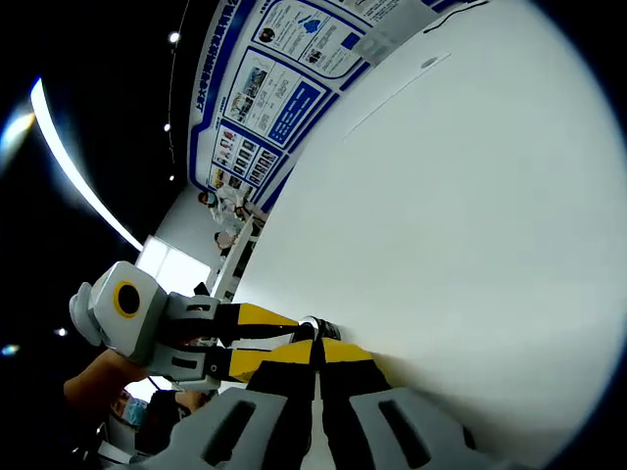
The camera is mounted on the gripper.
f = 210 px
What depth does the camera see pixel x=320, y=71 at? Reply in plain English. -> Its depth is about 5.1 ft.
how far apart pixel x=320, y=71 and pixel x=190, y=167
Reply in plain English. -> Estimated: 10.7 ft.
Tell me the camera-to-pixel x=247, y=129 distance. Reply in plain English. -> The camera is 8.1 ft from pixel x=247, y=129.
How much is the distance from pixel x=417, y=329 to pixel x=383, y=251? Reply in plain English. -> That's roughly 0.2 ft.
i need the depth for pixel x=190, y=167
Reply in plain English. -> I'd estimate 11.4 ft.
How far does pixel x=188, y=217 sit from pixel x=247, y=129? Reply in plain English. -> 8.2 ft
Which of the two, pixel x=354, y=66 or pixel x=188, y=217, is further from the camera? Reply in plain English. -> Pixel x=188, y=217, by depth.
